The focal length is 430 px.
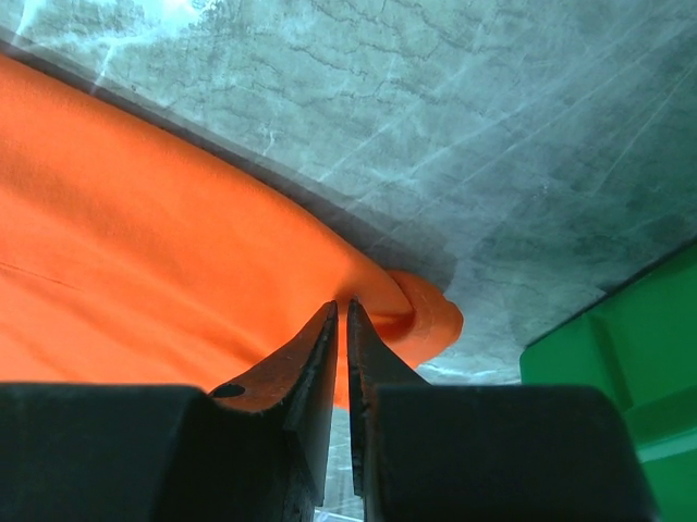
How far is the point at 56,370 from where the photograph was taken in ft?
0.821

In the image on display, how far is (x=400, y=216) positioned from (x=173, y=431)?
11.6 centimetres

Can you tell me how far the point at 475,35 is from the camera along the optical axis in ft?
0.338

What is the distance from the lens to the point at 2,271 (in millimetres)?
177

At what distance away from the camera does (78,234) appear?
0.149 m

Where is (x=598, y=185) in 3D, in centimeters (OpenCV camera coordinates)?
(7.4, -2.3, 13.1)

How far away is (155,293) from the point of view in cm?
17.4

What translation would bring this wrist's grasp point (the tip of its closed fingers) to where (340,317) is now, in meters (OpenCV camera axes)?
(-0.001, 0.004, 0.013)

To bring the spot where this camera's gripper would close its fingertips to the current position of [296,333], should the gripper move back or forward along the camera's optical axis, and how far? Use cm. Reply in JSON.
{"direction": "back", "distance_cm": 3.8}

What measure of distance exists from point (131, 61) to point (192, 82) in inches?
0.65

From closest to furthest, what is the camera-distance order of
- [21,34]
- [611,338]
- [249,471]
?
[249,471], [21,34], [611,338]

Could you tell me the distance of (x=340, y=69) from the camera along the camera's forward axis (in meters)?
0.112

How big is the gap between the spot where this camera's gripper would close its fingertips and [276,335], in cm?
5.1

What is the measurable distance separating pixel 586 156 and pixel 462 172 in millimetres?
36

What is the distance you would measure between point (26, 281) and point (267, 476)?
175 mm

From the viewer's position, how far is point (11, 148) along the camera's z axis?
0.431ft

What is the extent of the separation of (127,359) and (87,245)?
0.328ft

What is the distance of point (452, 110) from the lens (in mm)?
118

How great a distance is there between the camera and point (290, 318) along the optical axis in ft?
0.587

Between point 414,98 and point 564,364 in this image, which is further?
point 564,364

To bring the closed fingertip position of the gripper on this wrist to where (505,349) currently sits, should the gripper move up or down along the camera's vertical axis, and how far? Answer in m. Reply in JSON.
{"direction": "down", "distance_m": 0.024}

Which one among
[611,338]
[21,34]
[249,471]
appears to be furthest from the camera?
[611,338]

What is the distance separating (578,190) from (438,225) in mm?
45

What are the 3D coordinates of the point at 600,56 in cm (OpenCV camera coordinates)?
(6.0, -5.0, 10.4)

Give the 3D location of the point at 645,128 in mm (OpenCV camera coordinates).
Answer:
(79, -36, 116)

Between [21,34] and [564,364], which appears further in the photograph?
[564,364]

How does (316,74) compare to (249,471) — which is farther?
(316,74)
